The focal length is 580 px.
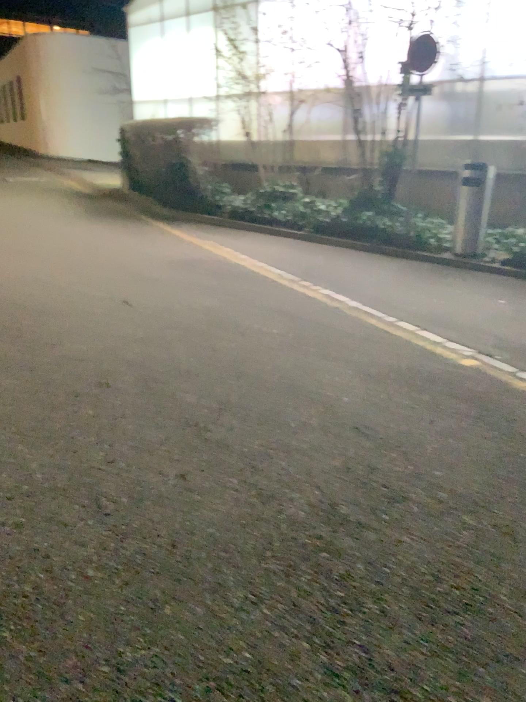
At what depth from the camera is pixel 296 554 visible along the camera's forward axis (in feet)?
7.04

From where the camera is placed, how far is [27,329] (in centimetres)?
428

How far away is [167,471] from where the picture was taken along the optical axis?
262cm

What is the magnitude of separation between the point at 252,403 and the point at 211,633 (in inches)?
63.8

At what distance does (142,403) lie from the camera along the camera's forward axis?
3264 millimetres

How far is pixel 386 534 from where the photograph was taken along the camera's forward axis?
7.45ft

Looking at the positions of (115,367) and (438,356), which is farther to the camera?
(438,356)

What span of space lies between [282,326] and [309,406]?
1.36 m

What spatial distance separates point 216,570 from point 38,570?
2.02 ft

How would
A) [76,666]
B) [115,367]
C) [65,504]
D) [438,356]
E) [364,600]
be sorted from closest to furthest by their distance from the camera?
[76,666], [364,600], [65,504], [115,367], [438,356]

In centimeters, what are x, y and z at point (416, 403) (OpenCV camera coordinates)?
(91, 35, 342)

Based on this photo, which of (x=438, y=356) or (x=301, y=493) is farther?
(x=438, y=356)

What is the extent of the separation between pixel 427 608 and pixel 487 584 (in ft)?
0.86

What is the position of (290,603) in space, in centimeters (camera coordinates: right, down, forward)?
(9, 85, 191)

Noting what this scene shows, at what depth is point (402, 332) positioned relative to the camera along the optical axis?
181 inches

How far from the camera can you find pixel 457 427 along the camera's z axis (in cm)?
315

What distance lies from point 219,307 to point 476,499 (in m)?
2.90

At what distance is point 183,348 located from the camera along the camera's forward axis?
4.06m

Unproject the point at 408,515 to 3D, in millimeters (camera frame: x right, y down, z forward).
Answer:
(599, 704, 2389)

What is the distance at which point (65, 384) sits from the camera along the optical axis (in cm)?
345

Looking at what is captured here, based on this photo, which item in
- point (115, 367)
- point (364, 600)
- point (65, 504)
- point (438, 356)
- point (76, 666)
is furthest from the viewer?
point (438, 356)

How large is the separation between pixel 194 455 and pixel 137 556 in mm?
719

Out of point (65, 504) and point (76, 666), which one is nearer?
point (76, 666)
